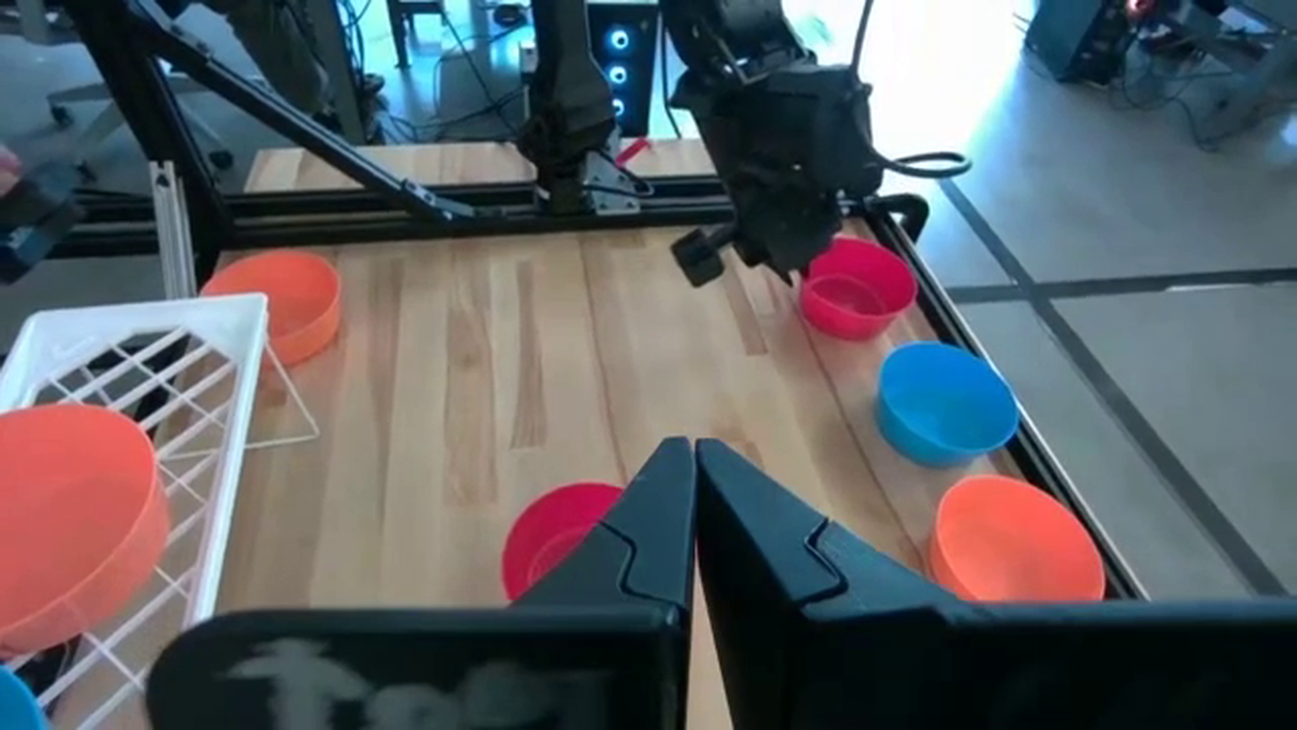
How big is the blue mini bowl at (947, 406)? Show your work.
Actual size: about 12.1 cm
Edge pixels: (876, 405), (1016, 405)
Apparent size = 1016 - 876 = 140 px
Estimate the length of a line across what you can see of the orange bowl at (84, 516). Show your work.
Actual size: about 10.7 cm
Edge pixels: (85, 406), (85, 629)
Apparent size = 629 - 406 = 223 px
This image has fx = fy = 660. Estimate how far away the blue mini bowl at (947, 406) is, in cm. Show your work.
Depth = focal length * actual size / apparent size = 660 * 12.1 / 140 = 57.0 cm
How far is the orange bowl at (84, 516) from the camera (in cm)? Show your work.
Depth = focal length * actual size / apparent size = 660 * 10.7 / 223 = 31.7 cm
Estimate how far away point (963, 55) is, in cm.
332.2
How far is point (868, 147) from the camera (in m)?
0.451
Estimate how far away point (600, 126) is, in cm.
65.7
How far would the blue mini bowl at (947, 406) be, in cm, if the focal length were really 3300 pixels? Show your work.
Depth = focal length * actual size / apparent size = 3300 * 12.1 / 140 = 285.2 cm
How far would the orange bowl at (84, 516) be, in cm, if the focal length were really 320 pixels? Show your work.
Depth = focal length * actual size / apparent size = 320 * 10.7 / 223 = 15.4 cm
